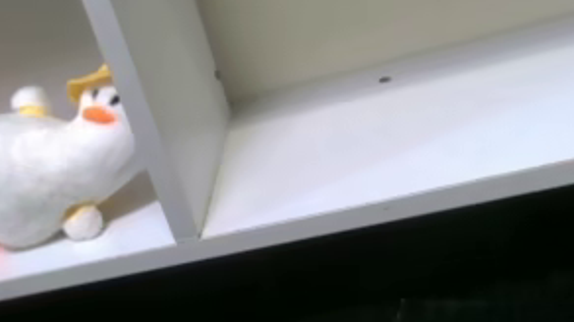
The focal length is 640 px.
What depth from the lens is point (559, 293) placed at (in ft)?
1.138

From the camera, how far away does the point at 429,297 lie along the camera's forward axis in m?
0.366

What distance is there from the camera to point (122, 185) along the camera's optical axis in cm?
37.5

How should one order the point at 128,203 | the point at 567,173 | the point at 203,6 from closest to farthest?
the point at 567,173
the point at 128,203
the point at 203,6

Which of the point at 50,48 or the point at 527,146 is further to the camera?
the point at 50,48

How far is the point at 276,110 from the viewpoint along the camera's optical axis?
1.562ft

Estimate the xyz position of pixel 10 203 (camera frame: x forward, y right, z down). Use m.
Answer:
(0.361, -0.162, 0.025)

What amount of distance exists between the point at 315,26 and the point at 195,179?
18.6 centimetres

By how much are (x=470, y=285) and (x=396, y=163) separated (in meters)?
0.082

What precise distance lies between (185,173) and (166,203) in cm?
2.0

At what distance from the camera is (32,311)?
0.438 meters

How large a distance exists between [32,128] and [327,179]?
17.6cm

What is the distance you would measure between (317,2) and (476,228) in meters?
0.200

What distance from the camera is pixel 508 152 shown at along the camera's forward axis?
33.7cm

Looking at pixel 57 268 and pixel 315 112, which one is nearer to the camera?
pixel 57 268

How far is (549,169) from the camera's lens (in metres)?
0.316

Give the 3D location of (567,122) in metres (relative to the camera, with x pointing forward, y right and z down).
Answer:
(0.347, 0.143, -0.019)

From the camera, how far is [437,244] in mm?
404

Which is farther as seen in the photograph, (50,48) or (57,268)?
(50,48)

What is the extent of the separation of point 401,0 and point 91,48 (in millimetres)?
229

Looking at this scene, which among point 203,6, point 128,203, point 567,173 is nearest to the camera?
point 567,173

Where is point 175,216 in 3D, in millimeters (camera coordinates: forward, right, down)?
(338, -60, 30)

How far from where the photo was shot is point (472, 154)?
345 mm
